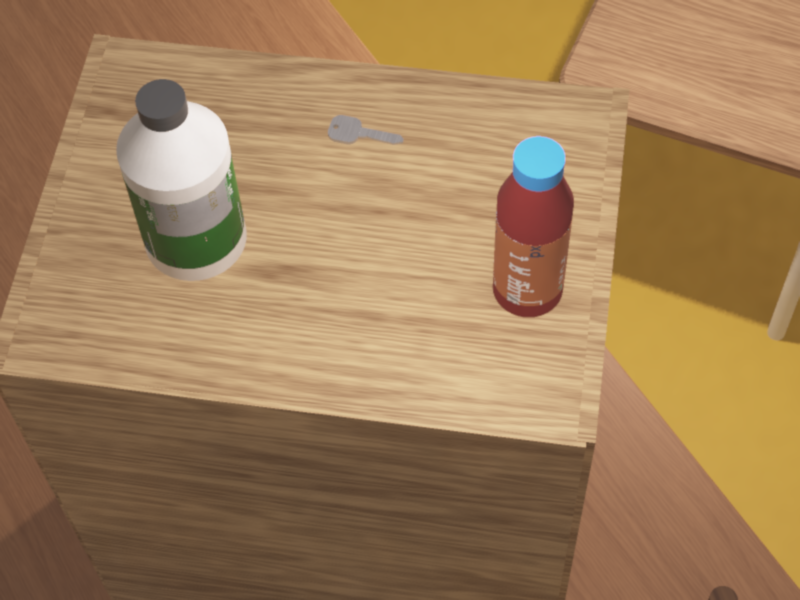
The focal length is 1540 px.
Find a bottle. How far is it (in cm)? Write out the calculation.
Pixel: (532, 230)
Opposite edges: (496, 224), (570, 229)
Apparent size = sqrt((570 - 496)^2 + (229 - 224)^2) = 74 px
True size: about 4.5 cm
Depth = focal length * true size / apparent size = 1540 * 4.5 / 74 = 93.6 cm
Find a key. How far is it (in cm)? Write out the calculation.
Pixel: (356, 131)
Opposite edges: (329, 126), (402, 141)
Apparent size = sqrt((402 - 329)^2 + (141 - 126)^2) = 75 px
True size: about 5.4 cm
Depth = focal length * true size / apparent size = 1540 * 5.4 / 75 = 110.9 cm
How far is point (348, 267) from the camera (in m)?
1.028
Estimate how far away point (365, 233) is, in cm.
104.2
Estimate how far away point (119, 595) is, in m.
1.346
